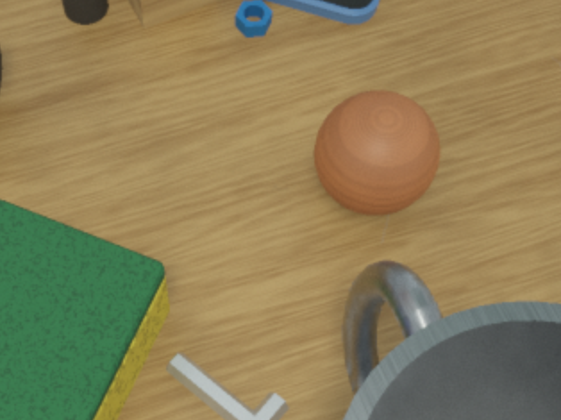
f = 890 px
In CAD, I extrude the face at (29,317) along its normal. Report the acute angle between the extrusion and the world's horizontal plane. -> 90 degrees
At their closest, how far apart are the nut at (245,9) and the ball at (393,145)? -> 5.7 cm
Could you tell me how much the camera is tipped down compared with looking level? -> 61 degrees
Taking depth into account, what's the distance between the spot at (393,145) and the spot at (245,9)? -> 10.3 cm
